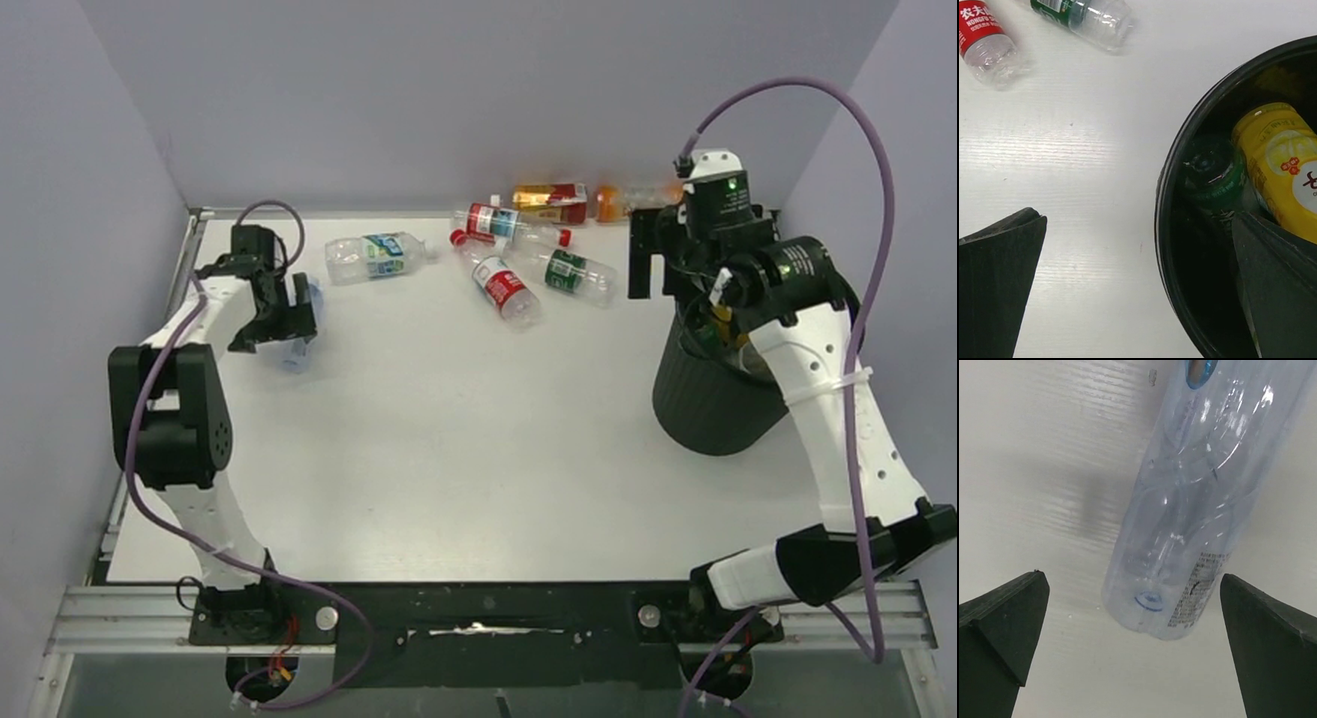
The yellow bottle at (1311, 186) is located 0.159 m from the end effector's fingertips.
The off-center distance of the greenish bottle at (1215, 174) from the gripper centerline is 0.065 m right.
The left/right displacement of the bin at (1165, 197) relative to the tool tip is 0.016 m right.
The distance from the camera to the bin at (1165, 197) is 0.194 m.
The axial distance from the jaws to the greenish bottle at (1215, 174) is 0.102 m.
